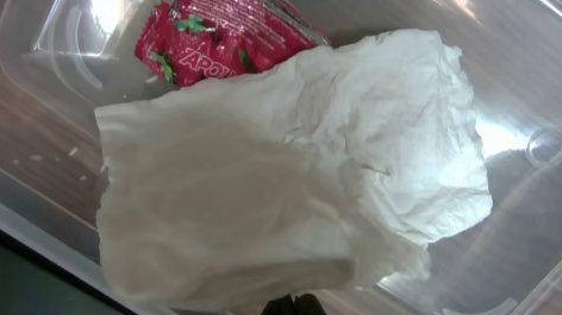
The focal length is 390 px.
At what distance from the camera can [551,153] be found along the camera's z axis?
7.52 inches

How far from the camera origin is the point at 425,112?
15.4 cm

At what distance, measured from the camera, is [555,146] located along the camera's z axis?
0.624 feet

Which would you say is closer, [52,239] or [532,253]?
[532,253]

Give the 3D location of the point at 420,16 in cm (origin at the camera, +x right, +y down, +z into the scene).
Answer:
(6.7, -6.8, 18.6)

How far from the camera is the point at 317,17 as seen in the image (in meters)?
0.19

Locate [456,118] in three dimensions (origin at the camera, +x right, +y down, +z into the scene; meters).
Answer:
(0.071, -0.016, 0.155)

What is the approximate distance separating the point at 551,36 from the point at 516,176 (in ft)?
0.23

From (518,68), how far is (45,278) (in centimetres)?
27.8

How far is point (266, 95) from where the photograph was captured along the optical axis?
16.3 centimetres

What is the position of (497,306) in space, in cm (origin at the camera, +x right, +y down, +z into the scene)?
(12.1, 8.3, 20.7)

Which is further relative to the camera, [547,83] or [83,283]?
[83,283]

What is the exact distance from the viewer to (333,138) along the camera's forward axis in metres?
0.15

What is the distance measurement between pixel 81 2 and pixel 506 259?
0.842 ft

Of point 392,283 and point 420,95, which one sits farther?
point 392,283

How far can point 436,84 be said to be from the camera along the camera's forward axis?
15.9 centimetres

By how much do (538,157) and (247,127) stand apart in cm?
15.0

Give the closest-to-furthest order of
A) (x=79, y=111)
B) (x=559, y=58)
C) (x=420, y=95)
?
(x=420, y=95), (x=559, y=58), (x=79, y=111)

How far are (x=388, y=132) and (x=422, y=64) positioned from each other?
0.04 metres

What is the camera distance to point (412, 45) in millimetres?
164

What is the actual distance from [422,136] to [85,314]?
211 mm

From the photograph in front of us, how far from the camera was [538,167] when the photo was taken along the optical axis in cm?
19.3

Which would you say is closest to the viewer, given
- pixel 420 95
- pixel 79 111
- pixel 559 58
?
pixel 420 95
